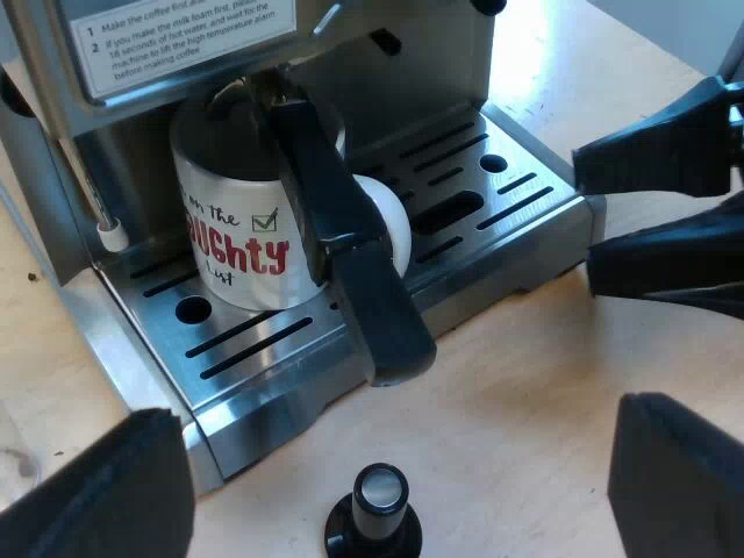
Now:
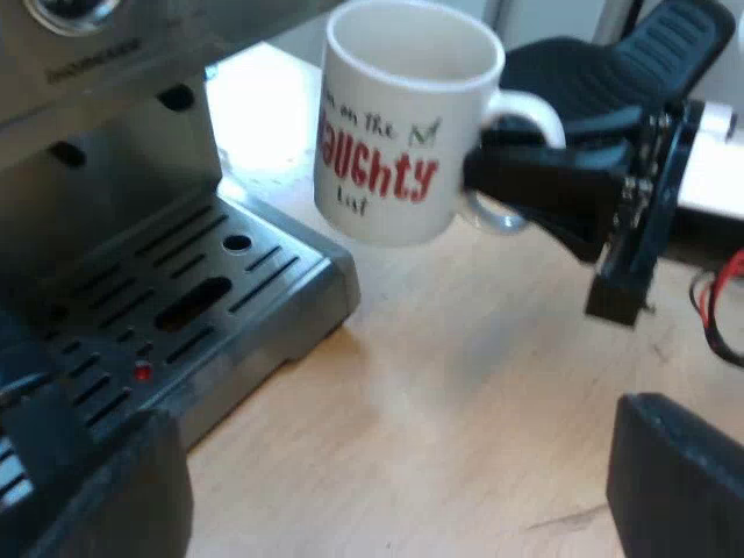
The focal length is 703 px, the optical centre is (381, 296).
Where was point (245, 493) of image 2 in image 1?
[459, 403]
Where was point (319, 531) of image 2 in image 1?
[523, 458]
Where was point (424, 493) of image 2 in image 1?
hidden
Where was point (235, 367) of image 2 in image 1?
[474, 282]
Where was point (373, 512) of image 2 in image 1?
[580, 455]
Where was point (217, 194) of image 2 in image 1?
[481, 113]
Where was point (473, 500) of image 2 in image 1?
hidden
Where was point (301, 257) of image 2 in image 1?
[554, 188]
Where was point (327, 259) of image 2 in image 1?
[579, 197]
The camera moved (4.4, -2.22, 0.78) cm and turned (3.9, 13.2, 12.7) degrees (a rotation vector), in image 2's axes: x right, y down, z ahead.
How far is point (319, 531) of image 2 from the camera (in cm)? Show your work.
Same point in image 1: (523, 458)
Lens distortion: small
With the camera's turn undone = (523, 458) rotated by (-3.9, -13.2, -12.7) degrees = (398, 487)
Parallax in x = 398 - 319 = 79 px
Pixels from centre = 398 - 381 = 17 px
Depth = (focal length * move right - pixels from centre * move ahead) / parallax = (703 * 4.4 - 17 * 0.78) / 79 = (3093.2 - 13.26) / 79 = 3079.94 / 79 = 39.0 cm
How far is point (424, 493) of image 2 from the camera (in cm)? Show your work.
Same point in image 1: hidden, so can't triangulate
Estimated depth: about 41.7 cm
